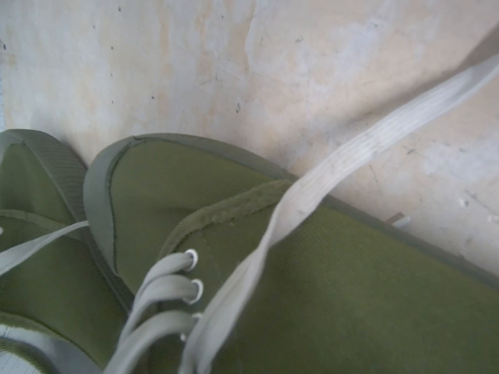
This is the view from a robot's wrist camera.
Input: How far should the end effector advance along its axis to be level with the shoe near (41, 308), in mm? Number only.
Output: 23
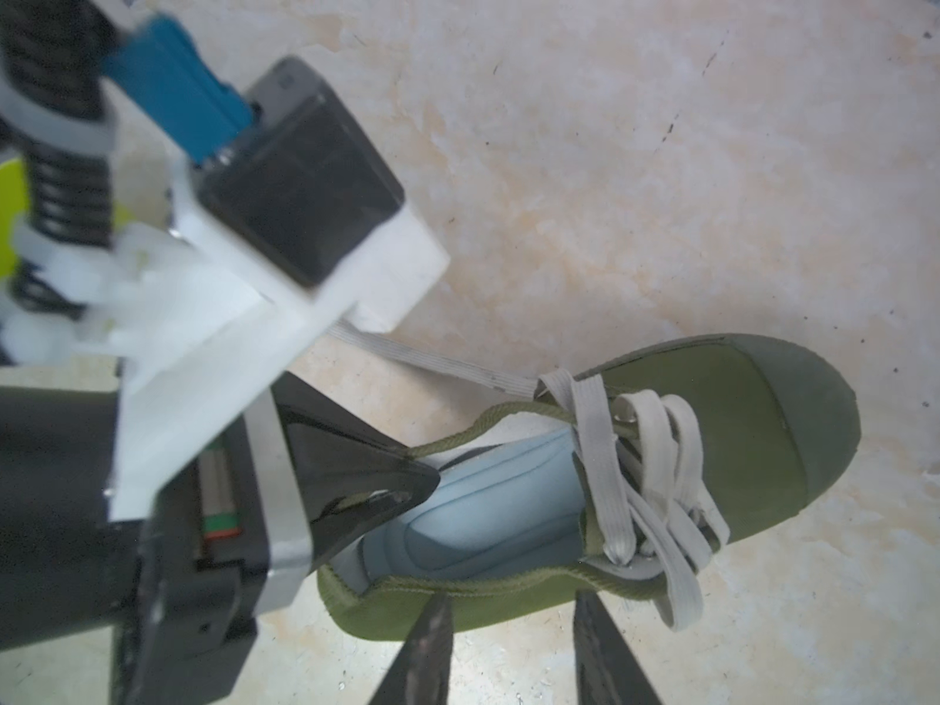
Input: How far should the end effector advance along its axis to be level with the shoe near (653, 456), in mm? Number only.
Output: 48
